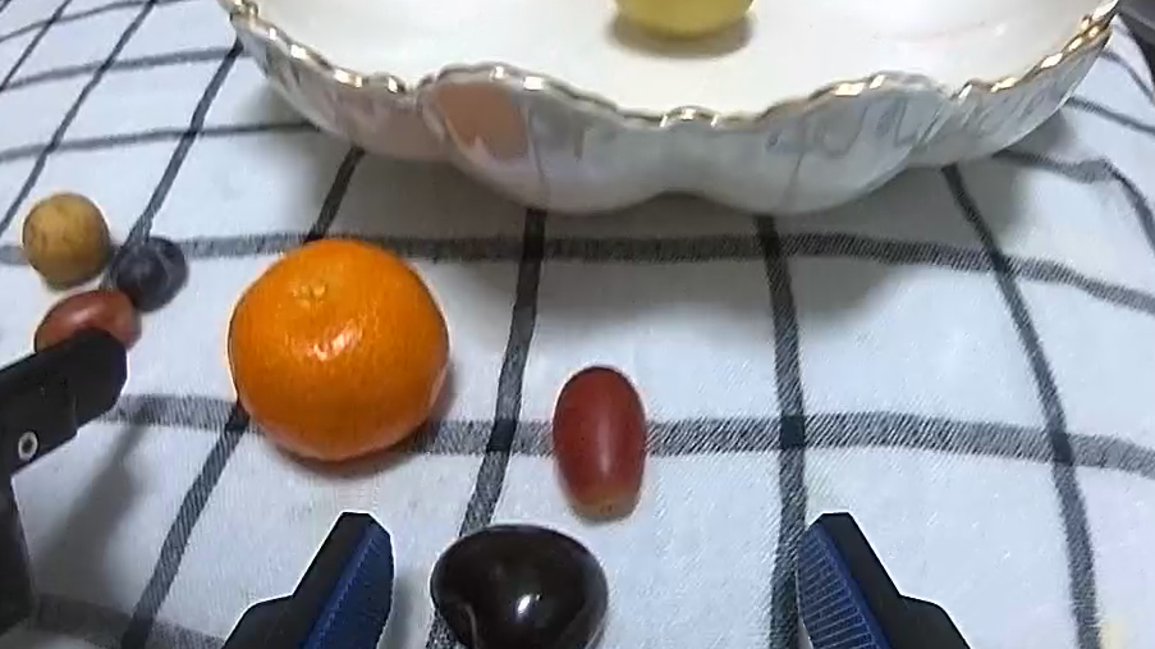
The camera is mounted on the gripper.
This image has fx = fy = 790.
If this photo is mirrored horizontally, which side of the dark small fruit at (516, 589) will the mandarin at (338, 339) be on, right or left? Right
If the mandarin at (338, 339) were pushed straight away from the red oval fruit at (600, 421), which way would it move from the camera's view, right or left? Left
